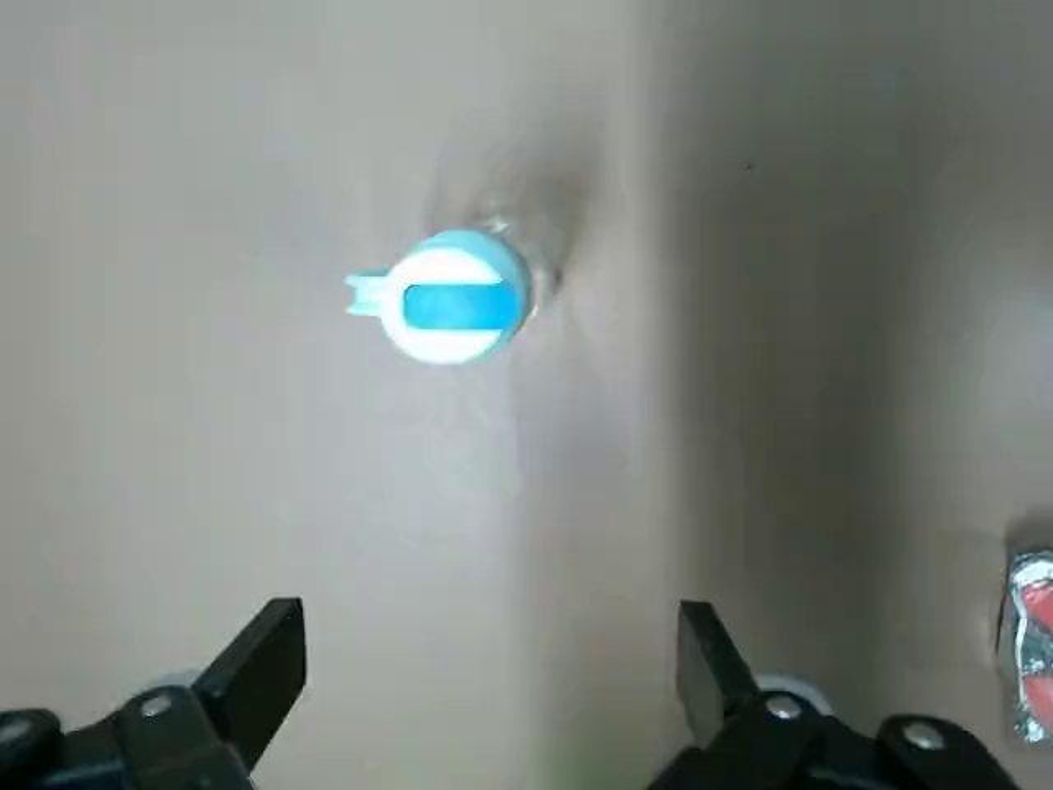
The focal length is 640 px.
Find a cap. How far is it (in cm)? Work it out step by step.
Position in the image: (451, 303)
Edges: (416, 246), (469, 359)
Span in pixels = sqrt((469 - 416)^2 + (359 - 246)^2) = 125 px
Actual span: about 5.8 cm
Depth = focal length * actual span / span in pixels = 640 * 5.8 / 125 = 29.7 cm
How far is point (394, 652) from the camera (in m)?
0.581
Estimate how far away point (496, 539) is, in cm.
54.1
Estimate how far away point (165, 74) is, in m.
0.463
